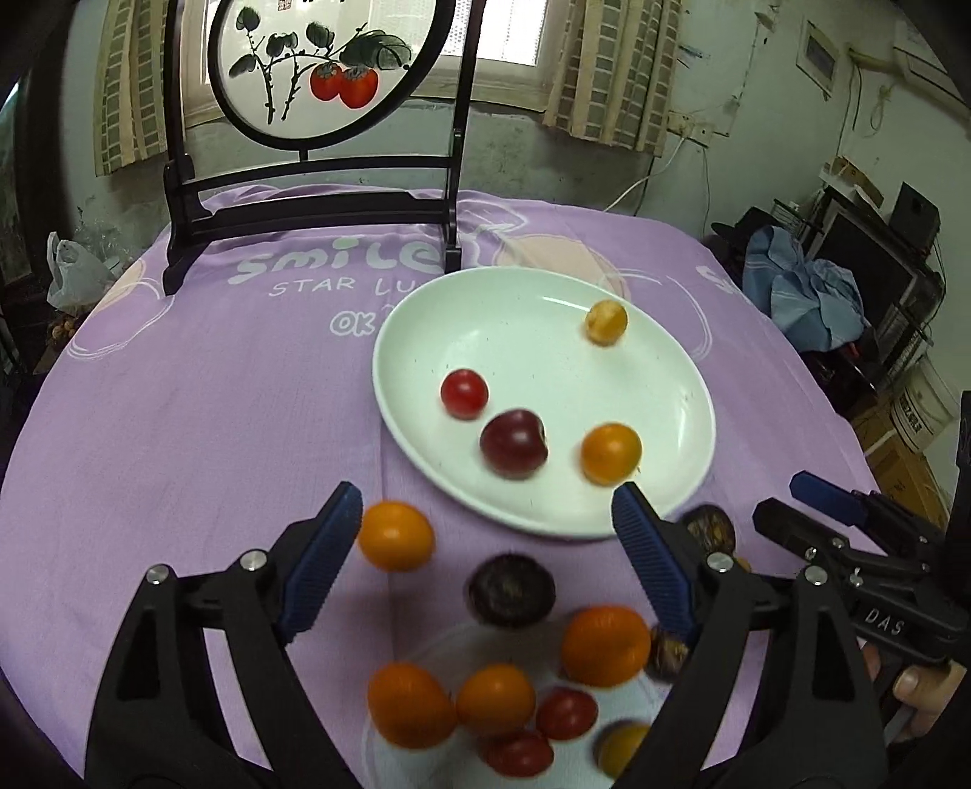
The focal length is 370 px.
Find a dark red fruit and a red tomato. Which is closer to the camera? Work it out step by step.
Dark red fruit: pixel (514, 439), depth ≈ 20.3 cm
Red tomato: pixel (463, 392), depth ≈ 23.0 cm
Comparison: 20.3 < 23.0
Answer: dark red fruit
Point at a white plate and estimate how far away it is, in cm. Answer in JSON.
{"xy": [510, 324], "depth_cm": 32.1}
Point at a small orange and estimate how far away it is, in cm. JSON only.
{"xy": [605, 647], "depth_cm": 13.1}
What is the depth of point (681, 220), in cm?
106.4
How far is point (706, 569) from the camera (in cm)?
6.6
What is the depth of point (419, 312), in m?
0.284
